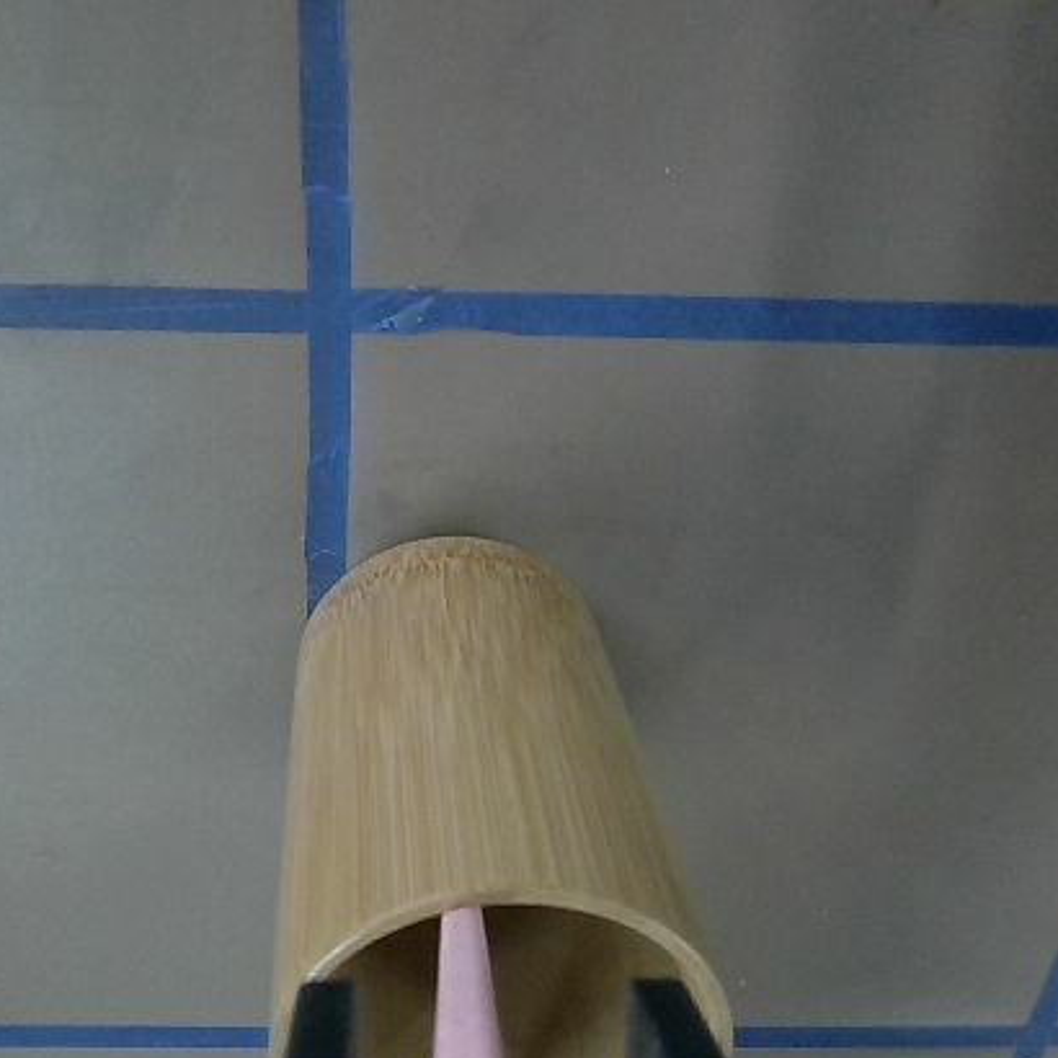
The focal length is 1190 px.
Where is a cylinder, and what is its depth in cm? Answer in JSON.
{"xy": [463, 749], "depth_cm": 22.4}
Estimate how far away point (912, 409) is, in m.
0.287
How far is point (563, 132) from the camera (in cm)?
25.3
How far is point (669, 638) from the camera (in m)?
0.318
